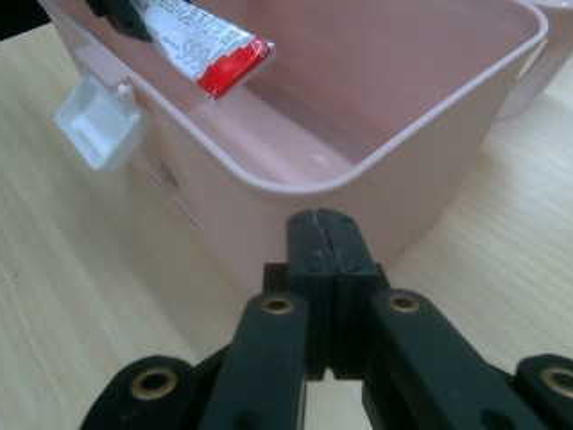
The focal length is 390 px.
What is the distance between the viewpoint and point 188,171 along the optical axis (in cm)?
16.1

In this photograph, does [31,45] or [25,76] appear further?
[31,45]

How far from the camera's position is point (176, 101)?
12.35 inches

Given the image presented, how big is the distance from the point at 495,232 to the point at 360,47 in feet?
0.491

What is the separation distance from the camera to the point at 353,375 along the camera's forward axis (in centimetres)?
7.8

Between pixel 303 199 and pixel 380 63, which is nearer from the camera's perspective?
pixel 303 199

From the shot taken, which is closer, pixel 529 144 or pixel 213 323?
pixel 213 323

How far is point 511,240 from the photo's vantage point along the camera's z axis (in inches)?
9.86

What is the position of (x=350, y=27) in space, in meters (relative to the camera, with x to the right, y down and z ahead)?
(0.041, -0.122, 0.254)

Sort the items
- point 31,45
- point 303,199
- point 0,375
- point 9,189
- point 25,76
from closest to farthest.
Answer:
point 303,199 < point 0,375 < point 9,189 < point 25,76 < point 31,45

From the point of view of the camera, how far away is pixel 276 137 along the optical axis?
1.016ft

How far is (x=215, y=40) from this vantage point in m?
0.158

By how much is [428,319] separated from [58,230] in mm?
266

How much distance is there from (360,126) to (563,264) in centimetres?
16.1

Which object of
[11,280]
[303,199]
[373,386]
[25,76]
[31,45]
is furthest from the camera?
[31,45]

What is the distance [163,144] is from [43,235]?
5.95 inches

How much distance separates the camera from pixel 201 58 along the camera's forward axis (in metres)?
0.160

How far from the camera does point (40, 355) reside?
0.699 ft

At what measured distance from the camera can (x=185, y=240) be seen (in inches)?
10.04

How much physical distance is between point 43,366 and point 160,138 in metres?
0.146

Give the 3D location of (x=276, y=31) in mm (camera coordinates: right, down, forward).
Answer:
(-8, -146, 308)

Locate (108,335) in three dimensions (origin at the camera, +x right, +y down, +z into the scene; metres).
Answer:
(-0.101, 0.068, 0.218)

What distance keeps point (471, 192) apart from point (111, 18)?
0.243 m
